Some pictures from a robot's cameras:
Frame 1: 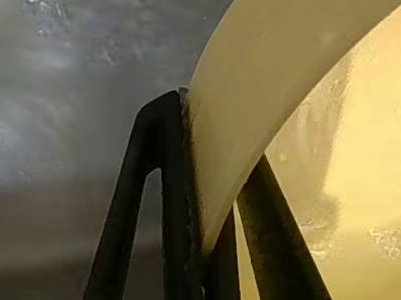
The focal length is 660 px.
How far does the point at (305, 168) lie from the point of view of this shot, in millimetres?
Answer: 169
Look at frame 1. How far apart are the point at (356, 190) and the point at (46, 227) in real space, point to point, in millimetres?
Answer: 287
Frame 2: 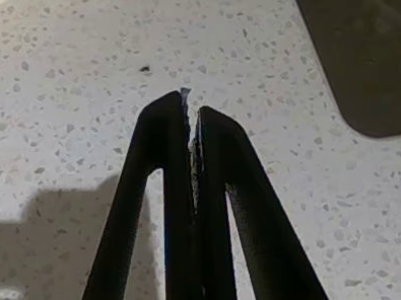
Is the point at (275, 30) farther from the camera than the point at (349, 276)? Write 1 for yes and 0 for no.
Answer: 1
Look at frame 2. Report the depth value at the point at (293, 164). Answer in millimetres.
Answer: 306
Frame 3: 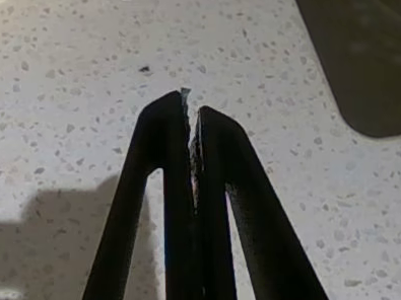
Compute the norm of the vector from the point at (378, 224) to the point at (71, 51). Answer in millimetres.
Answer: 158
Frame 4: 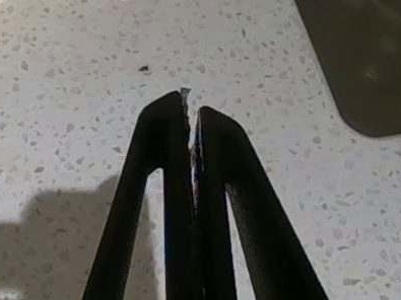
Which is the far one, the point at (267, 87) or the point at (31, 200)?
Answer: point at (267, 87)
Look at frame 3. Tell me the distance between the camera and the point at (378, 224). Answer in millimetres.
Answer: 296
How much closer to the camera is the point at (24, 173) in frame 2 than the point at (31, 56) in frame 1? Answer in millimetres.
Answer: 136
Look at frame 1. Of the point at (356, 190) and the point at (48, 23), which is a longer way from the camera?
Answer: point at (48, 23)
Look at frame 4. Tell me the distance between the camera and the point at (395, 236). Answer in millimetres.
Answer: 296
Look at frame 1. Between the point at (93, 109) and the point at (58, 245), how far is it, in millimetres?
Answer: 92
